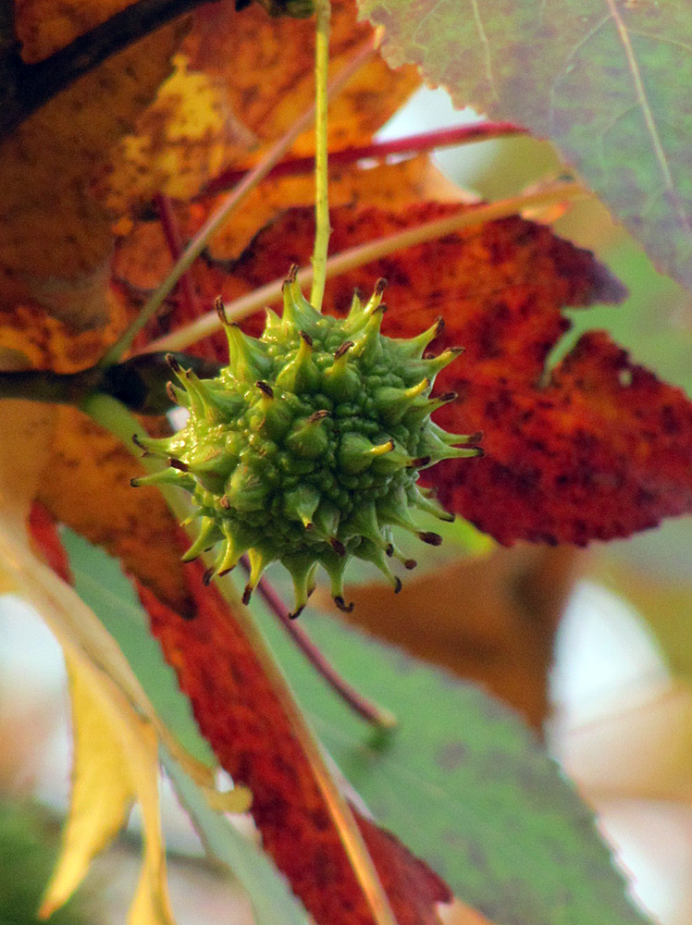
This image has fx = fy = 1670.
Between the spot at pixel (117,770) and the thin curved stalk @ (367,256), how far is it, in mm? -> 60 mm
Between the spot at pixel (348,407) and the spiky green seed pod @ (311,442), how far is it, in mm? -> 5 mm
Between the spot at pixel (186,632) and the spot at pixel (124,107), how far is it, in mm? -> 60 mm
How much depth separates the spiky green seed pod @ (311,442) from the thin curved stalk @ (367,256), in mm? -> 24 mm
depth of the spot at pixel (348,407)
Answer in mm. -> 156 mm
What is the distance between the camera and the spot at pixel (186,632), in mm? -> 191 mm
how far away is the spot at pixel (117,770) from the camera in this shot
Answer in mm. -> 157 mm
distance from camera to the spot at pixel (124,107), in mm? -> 167 mm
